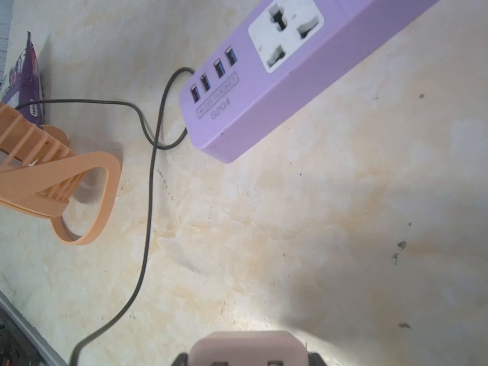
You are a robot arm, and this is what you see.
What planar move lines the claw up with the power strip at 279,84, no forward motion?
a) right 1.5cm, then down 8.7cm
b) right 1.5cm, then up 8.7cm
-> b
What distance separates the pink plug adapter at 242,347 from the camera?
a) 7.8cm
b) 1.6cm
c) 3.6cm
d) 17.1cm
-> a
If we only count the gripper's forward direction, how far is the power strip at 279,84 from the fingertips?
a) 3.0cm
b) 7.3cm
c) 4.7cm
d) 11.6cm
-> b
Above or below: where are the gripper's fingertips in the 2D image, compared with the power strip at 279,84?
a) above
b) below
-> b
